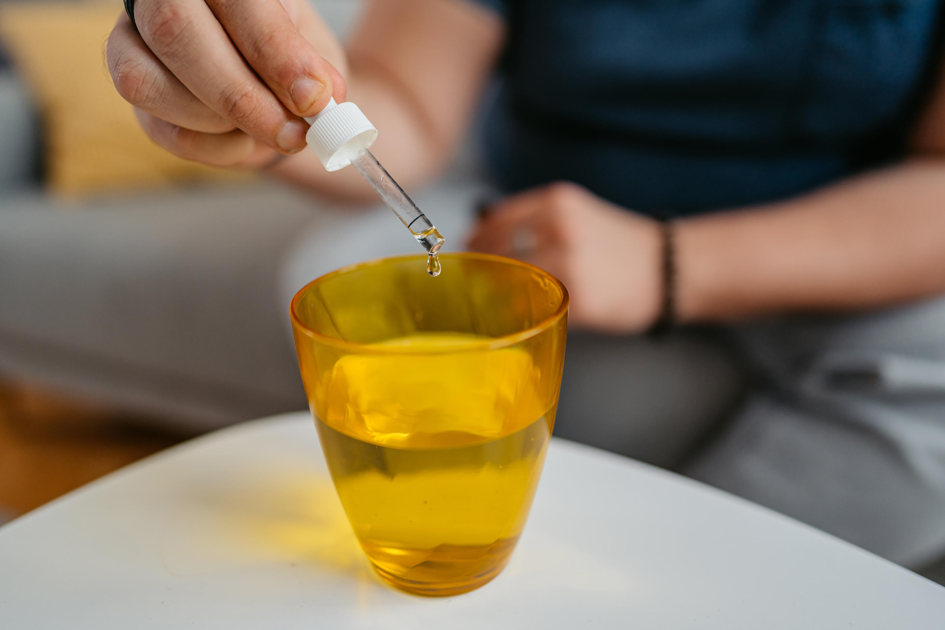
<question>60 millimetres: is the amber glass tumbler wider than that? Reply YES or NO.</question>
<answer>YES</answer>
<question>the depth at the white dropper cap? In millimetres, please.</question>
<answer>351 millimetres</answer>
<question>What's the span of the glass rim along its longest direction? In millimetres, please.</question>
<answer>83 millimetres</answer>
<question>Is the white dropper cap's width bigger than 40 millimetres? Reply YES or NO.</question>
<answer>NO</answer>
<question>How far off is the glass dropper pipette at pixel (352, 149) from whoever took this picture? In millimetres, please.</question>
<answer>365 millimetres</answer>
